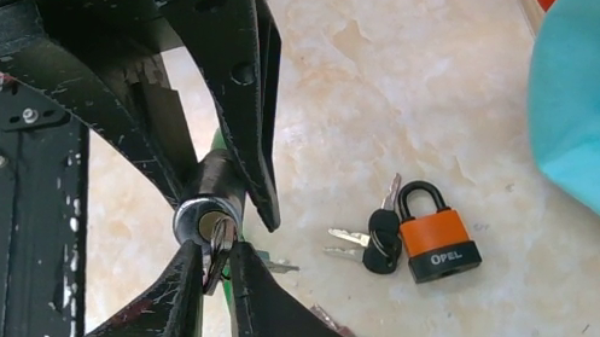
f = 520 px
Q1. how far is the orange OPEL padlock at (442, 250) in front of gripper along the direction its pointing
No need to be exact.
A1. 4 in

Q2. The gripper needs to line up with the orange OPEL padlock at (442, 250); what side-to-side move does that take? No need to be exact.
A2. 6 in to the right

